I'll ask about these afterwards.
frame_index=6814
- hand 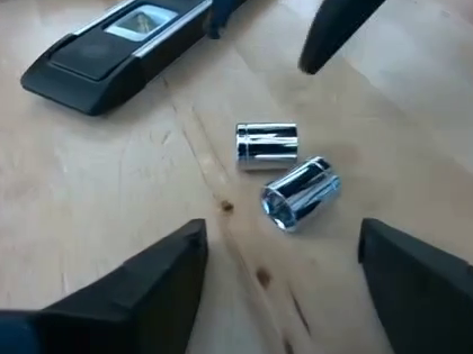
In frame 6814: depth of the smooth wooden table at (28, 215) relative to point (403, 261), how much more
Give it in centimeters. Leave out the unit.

4.3

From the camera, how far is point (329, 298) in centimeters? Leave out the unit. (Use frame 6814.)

10.1

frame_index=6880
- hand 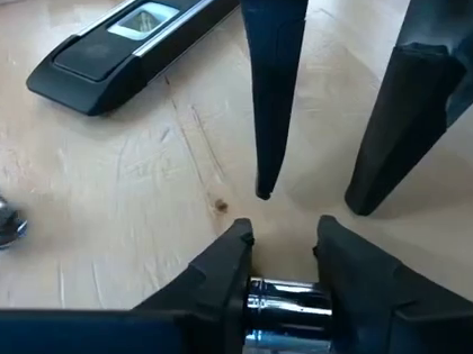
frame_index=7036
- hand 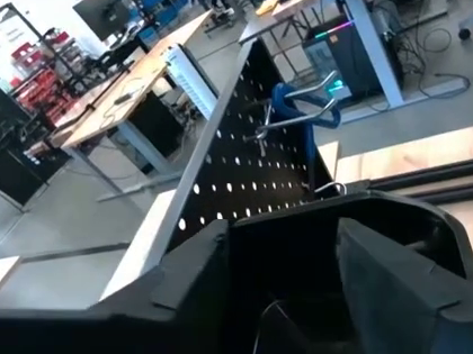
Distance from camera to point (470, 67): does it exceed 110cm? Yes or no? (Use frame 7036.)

yes

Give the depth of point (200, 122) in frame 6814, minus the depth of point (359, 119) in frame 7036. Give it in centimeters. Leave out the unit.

-214.2

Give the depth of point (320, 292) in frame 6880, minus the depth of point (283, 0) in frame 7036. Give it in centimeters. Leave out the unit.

-192.2

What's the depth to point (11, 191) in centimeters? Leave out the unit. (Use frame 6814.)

12.9

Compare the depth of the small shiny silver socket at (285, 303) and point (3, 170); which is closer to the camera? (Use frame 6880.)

small shiny silver socket at (285, 303)

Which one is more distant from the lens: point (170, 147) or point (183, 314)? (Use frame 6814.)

point (170, 147)

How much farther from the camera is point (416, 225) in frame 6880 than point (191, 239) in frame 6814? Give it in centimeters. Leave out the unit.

2.3

